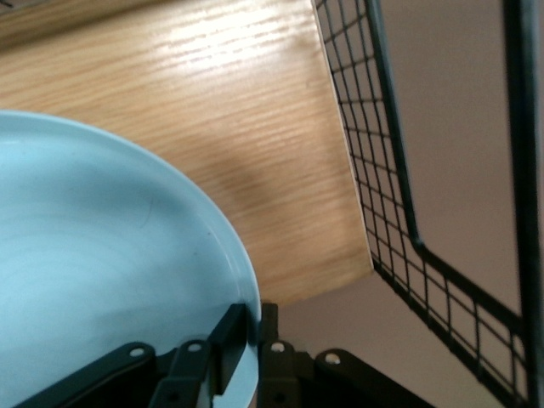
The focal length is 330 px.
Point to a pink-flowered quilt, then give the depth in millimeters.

not in frame

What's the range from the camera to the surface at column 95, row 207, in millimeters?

132 millimetres

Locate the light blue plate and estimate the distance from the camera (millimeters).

column 102, row 254, 138 millimetres

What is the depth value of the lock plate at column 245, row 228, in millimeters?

not in view

